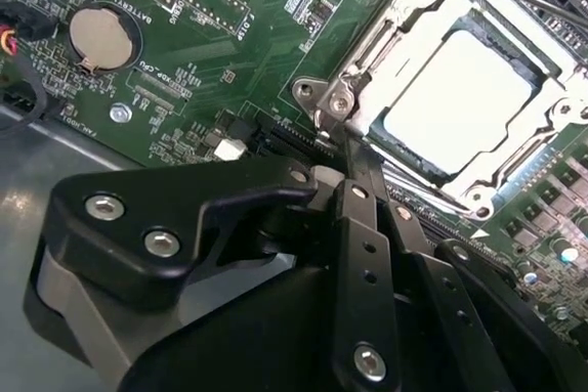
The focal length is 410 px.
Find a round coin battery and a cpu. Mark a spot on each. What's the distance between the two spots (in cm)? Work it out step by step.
Round coin battery: at (102, 39), depth: about 13.4 cm
Cpu: at (458, 96), depth: about 14.5 cm
Offset in the image plane: about 12.3 cm
Depth offset = 14.5 - 13.4 = 1.1 cm
Distance = sqrt(offset in the image plane^2 + depth offset^2) = sqrt(12.3^2 + 1.1^2) = 12.3 cm
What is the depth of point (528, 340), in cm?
9.5
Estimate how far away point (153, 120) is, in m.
0.155
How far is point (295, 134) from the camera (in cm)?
16.0
